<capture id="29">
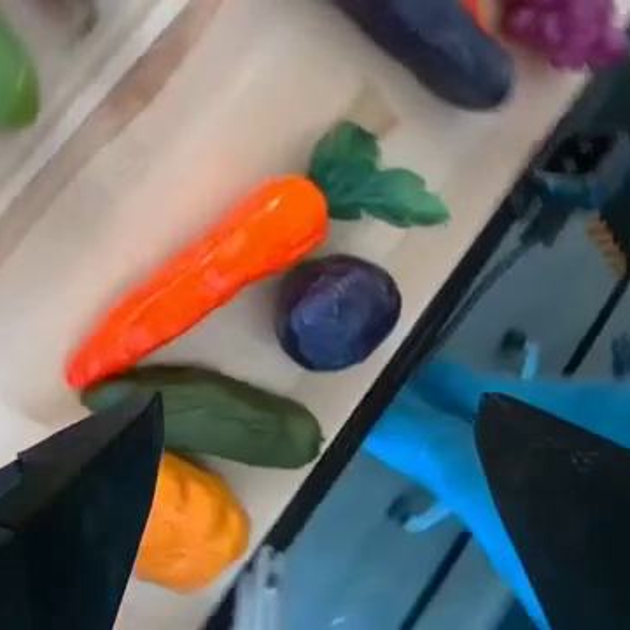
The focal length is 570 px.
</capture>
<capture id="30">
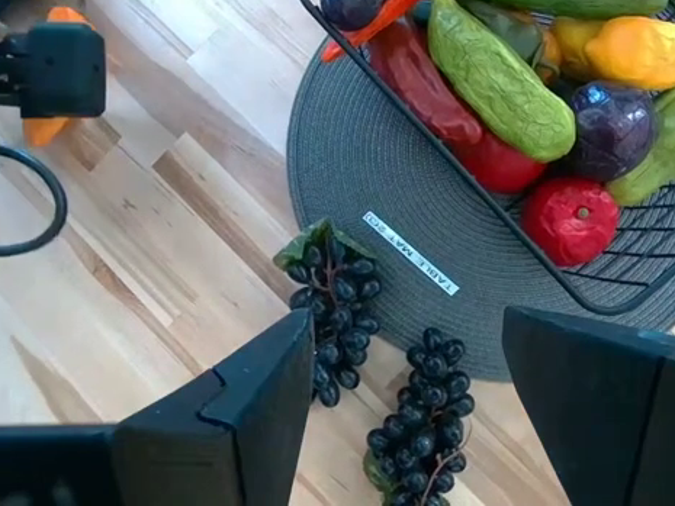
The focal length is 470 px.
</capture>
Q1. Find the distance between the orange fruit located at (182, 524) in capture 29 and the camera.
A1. Estimated at 25.6 cm.

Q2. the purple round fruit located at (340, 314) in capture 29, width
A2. I'd estimate 6.6 cm.

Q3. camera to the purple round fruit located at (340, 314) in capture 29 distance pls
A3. About 28.0 cm.

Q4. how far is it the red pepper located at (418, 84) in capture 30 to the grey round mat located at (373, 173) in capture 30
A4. About 10.7 cm.

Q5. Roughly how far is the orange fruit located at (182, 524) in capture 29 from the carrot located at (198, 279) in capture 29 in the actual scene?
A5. Close to 11.2 cm.

